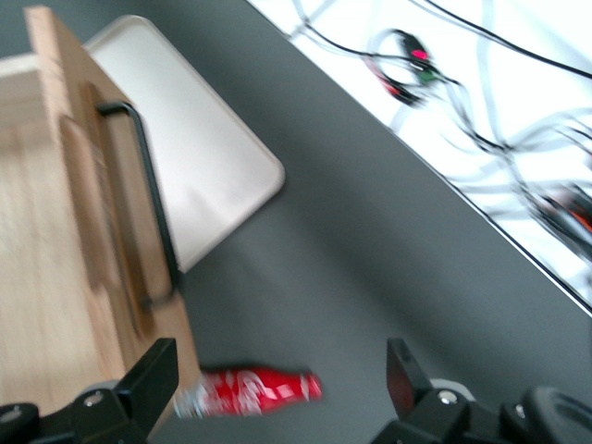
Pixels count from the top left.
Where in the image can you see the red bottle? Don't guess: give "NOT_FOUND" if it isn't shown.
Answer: (254, 389)
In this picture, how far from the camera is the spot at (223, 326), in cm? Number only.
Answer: 51.7
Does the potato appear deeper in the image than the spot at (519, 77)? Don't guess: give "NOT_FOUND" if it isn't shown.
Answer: NOT_FOUND
